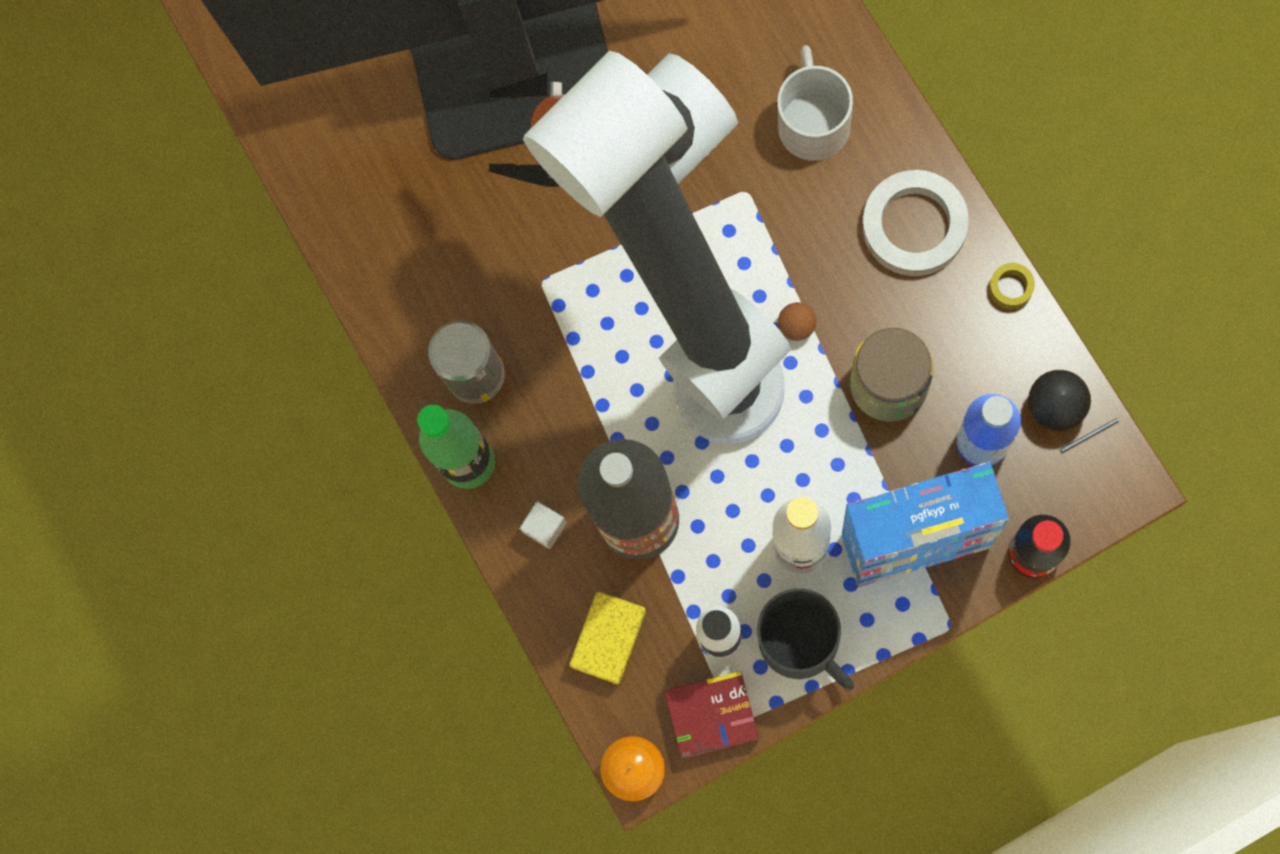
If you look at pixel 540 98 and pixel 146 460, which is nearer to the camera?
pixel 540 98

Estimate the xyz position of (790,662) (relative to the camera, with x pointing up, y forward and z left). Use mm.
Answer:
(-252, 2197, -161)

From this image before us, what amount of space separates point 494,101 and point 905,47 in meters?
1.101

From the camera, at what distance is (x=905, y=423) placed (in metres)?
2.244

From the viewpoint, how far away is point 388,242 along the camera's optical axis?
2328mm

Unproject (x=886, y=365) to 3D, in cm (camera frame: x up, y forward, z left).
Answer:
(6.5, 215.8, -25.9)

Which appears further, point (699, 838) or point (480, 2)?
point (699, 838)

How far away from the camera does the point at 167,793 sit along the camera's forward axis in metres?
3.093

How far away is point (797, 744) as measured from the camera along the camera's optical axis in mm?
3041

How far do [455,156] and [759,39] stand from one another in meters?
0.372

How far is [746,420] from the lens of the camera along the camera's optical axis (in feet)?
7.288

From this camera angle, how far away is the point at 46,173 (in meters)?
3.308

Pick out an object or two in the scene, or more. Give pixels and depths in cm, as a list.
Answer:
- bottle (455, 446): 210.4 cm

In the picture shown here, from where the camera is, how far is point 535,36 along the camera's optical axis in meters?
2.355

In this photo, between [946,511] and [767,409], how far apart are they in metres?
0.281

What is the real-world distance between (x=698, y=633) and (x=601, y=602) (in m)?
0.133

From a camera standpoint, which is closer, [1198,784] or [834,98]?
[1198,784]

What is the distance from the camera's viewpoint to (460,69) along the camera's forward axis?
7.721ft
